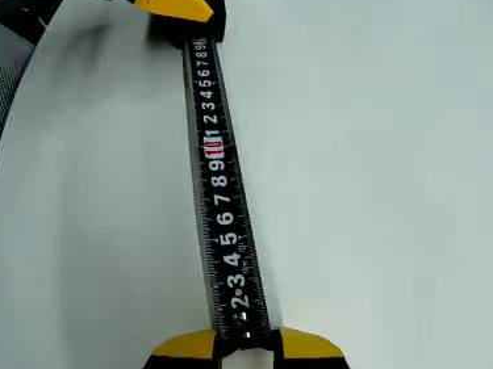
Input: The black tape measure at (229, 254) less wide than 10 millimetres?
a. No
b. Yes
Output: a.
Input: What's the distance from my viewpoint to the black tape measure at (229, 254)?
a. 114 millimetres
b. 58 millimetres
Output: a.
